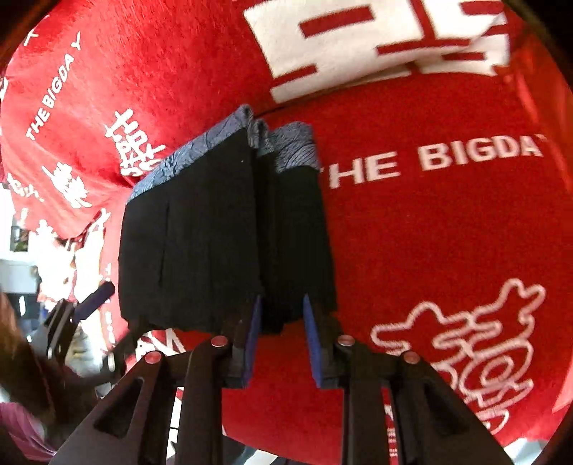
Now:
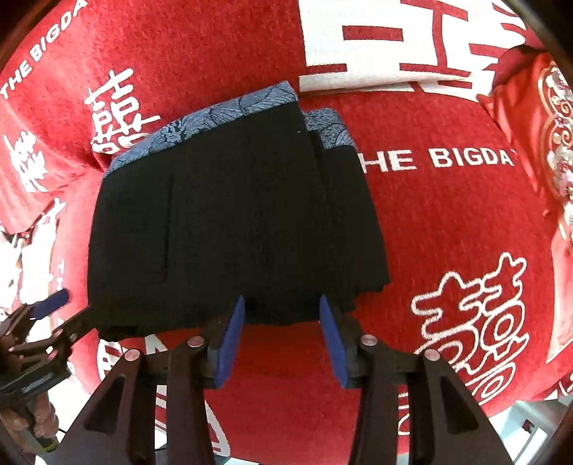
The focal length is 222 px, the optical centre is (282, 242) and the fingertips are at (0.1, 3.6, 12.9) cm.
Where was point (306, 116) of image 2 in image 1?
[266, 137]
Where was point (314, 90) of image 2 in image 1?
[293, 98]
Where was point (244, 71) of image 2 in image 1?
[219, 96]
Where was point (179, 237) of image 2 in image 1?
[169, 258]
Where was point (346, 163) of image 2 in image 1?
[293, 186]
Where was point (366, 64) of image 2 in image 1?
[337, 58]
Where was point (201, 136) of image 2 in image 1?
[183, 172]
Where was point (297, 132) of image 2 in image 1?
[241, 161]
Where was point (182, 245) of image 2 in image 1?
[170, 265]
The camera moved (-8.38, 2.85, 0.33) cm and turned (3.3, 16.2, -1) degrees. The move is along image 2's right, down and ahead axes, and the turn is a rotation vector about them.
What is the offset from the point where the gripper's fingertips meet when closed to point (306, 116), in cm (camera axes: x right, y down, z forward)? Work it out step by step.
Match in image 1: (266, 137)
Lens distortion: significant, but it mostly cancels in the depth
Without the rotation = (266, 137) rotated by (-3.3, -16.2, 1) degrees = (203, 146)
Parallax in x = 203 - 306 = -103 px
Pixels from centre = 203 - 282 = -79 px
Depth = (focal length * move right - pixels from centre * move ahead) / parallax = (222 * (-8.38) - (-79) * 0.33) / (-103) = (-1860.36 - (-26.07)) / (-103) = -1834.29 / (-103) = 17.8 cm
Right of the camera ≈ 2.2 cm
Down from the camera ≈ -11.6 cm
From the fingertips = (right, down, depth) - fingertips = (2.2, -11.6, 17.8) - (0.1, 3.6, 12.9) = (2.1, -15.2, 4.9) cm
If I closed now, would that point be between the fingertips? no
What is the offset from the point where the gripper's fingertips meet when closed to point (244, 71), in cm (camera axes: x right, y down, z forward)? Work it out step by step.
Match in image 1: (219, 96)
Lens distortion: significant, but it mostly cancels in the depth
Without the rotation = (219, 96) rotated by (-3.3, -16.2, 1) degrees = (150, 95)
Parallax in x = 150 - 244 = -94 px
Pixels from centre = 150 - 282 = -132 px
Depth = (focal length * move right - pixels from centre * move ahead) / parallax = (222 * (-8.38) - (-132) * 0.33) / (-94) = (-1860.36 - (-43.56)) / (-94) = -1816.8 / (-94) = 19.3 cm
Right of the camera ≈ -4.3 cm
Down from the camera ≈ -19.5 cm
From the fingertips = (right, down, depth) - fingertips = (-4.3, -19.5, 19.3) - (0.1, 3.6, 12.9) = (-4.4, -23.1, 6.4) cm
If I closed now, would that point be between the fingertips? no
